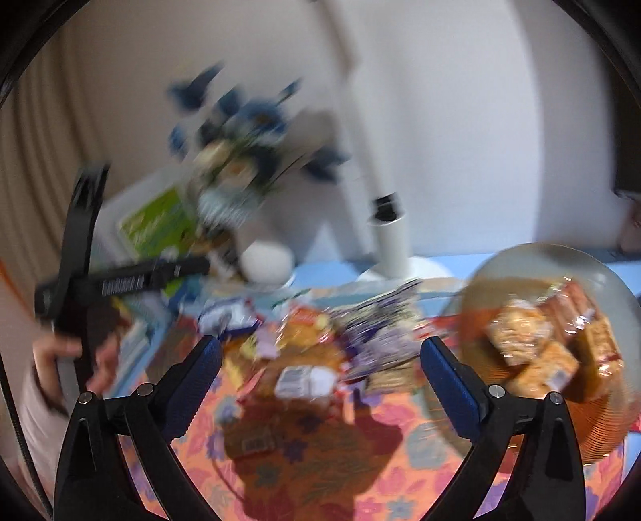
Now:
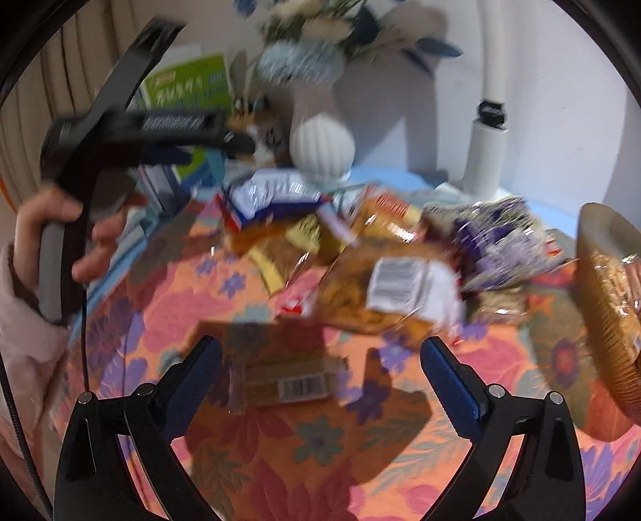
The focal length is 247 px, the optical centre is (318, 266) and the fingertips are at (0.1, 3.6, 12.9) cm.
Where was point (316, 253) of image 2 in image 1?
[260, 359]
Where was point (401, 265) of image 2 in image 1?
[296, 371]
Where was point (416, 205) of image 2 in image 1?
[325, 312]
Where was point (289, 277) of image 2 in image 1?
[246, 377]
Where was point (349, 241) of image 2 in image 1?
[273, 354]
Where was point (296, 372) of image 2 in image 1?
[251, 435]
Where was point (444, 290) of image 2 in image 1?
[324, 384]
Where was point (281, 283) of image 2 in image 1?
[241, 382]
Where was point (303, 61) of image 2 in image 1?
[227, 209]
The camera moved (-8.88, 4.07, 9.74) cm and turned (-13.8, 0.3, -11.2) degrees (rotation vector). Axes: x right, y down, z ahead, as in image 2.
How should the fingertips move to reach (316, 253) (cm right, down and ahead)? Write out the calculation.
Match in image 1: (260, 359)
Lens distortion: too large to triangulate
Estimated depth ≈ 21.0 cm
Right of the camera = (x − centre x) × depth ÷ focal length = (316 − 318) × 21.0 ÷ 247 = -0.2 cm
Down from the camera = (y − centre y) × depth ÷ focal length = (253 − 266) × 21.0 ÷ 247 = -1.1 cm
From the fingertips = (right, down, depth) − fingertips = (-0.2, -1.1, 21.0) − (0.1, 3.6, 12.9) = (-0.3, -4.7, 8.1) cm
Between the fingers? no
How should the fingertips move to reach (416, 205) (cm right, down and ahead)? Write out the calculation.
Match in image 1: (325, 312)
Lens distortion: too large to triangulate
Estimated depth ≈ 20.9 cm
Right of the camera ≈ 9.0 cm
Down from the camera ≈ -5.6 cm
From the fingertips = (right, down, depth) − fingertips = (9.0, -5.6, 20.9) − (0.1, 3.6, 12.9) = (8.9, -9.2, 8.0) cm
Between the fingers? no
